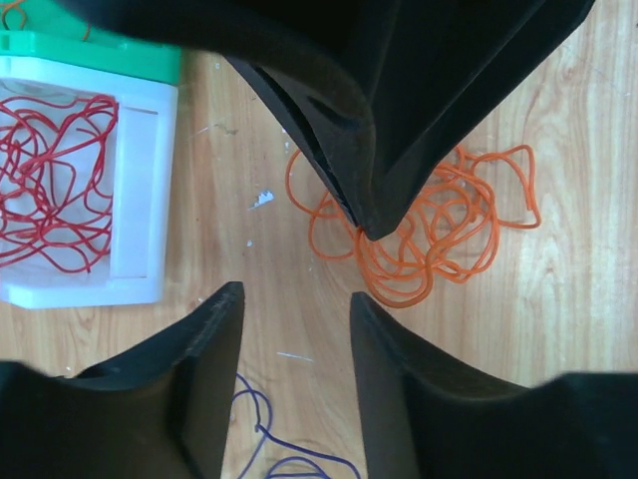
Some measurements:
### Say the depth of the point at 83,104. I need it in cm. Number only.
26.7

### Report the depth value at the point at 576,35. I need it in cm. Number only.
19.2

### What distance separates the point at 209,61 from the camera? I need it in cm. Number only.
24.8

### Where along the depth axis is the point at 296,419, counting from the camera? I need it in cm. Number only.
25.6

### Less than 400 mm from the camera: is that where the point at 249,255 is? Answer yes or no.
yes

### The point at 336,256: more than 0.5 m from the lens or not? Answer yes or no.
no

